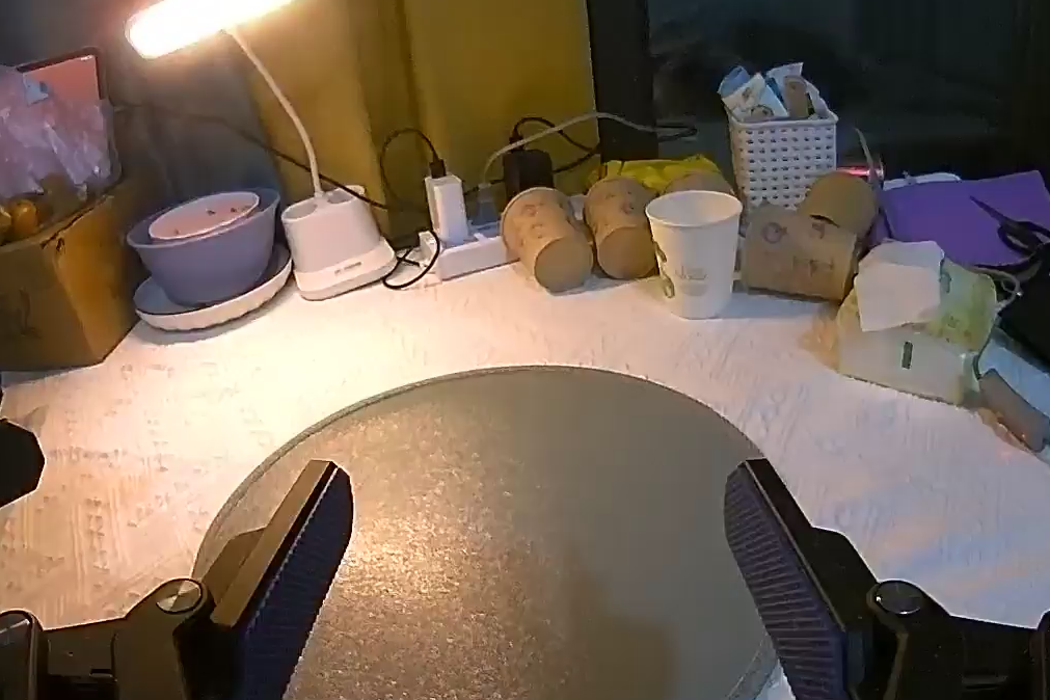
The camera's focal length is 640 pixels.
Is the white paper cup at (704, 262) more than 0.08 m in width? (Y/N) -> N
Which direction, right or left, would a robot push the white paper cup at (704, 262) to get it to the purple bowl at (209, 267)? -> left
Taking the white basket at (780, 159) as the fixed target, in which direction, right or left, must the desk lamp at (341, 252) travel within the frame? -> right
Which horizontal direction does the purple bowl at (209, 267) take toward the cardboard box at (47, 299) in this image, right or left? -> left
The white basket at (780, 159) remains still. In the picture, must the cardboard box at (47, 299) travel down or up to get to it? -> up
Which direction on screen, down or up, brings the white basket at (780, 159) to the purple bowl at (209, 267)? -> down
